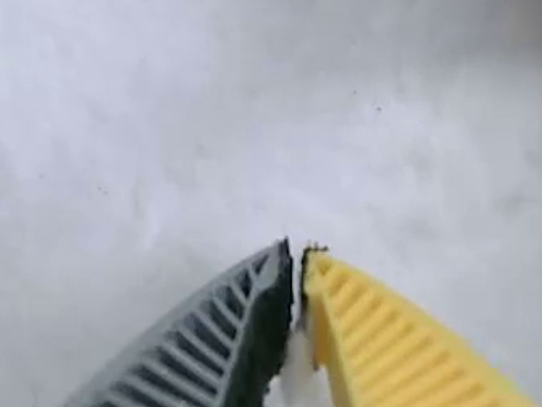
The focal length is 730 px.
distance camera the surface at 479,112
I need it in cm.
Somewhere near 17.2cm.

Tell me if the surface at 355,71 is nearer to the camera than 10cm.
No.

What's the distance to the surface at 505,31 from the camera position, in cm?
It's roughly 17.6cm from the lens.

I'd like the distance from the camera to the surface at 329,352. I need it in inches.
Roughly 4.7in from the viewpoint.

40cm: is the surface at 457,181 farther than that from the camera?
No.

